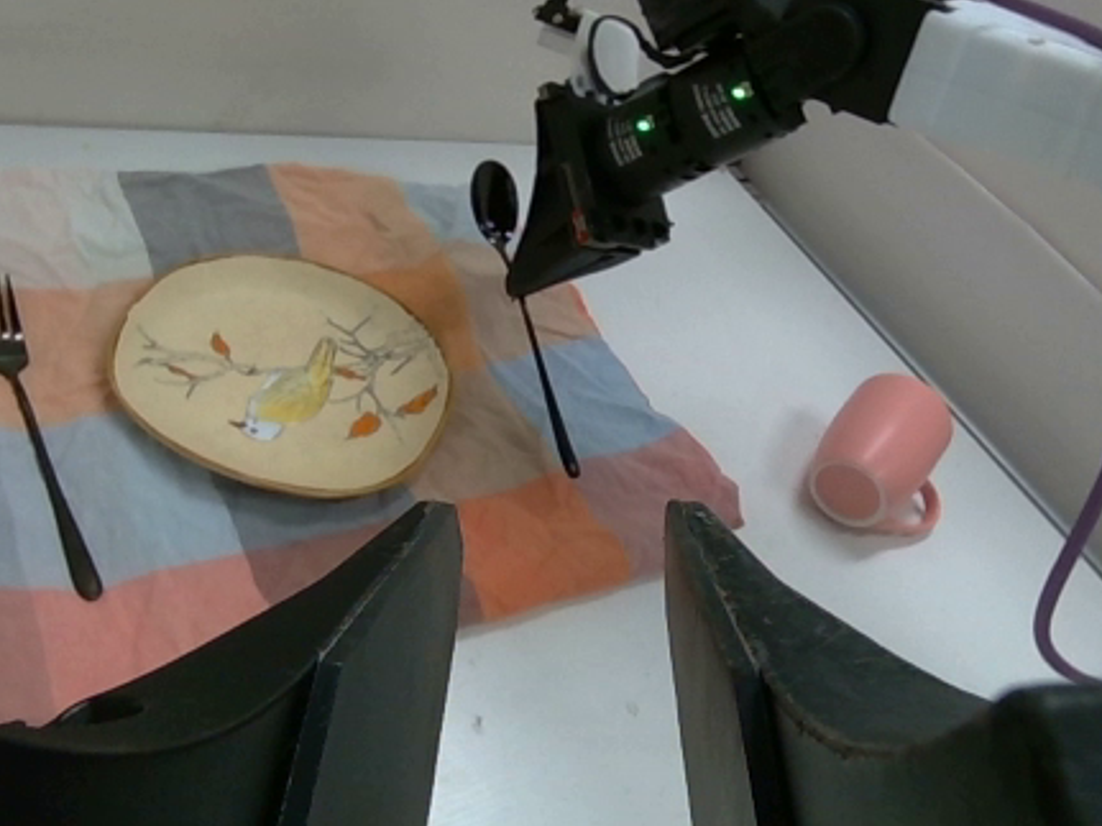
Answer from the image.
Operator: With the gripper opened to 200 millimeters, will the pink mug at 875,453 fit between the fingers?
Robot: Yes
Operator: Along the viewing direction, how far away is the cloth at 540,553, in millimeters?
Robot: 579 millimeters
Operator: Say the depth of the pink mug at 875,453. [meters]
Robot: 0.686 meters
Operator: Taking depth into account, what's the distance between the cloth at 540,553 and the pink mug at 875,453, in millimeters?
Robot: 254 millimeters
